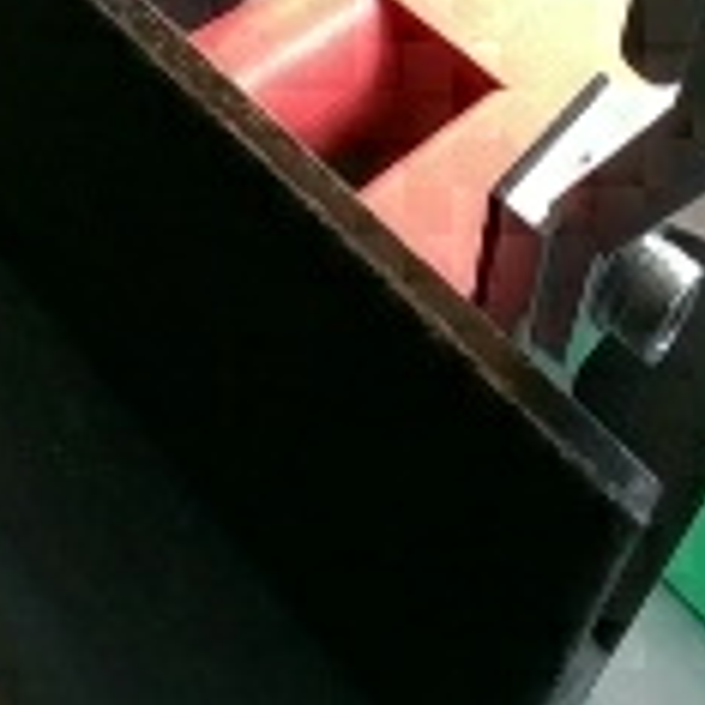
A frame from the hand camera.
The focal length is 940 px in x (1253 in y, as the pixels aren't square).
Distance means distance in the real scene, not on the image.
the spot at 388,551–the spot at 491,358 distance: 2.3 centimetres
the spot at 340,340–the spot at 159,563 distance: 2.9 centimetres
the spot at 503,701–the spot at 129,527 distance: 4.3 centimetres
sensor-to-spot at 340,340 distance: 9.4 centimetres
the spot at 388,551 camera distance: 10.0 centimetres
camera range to the spot at 159,563: 10.4 centimetres
estimated depth of the spot at 503,701: 9.5 centimetres
depth diff the spot at 129,527 - the spot at 491,358: 2.1 centimetres
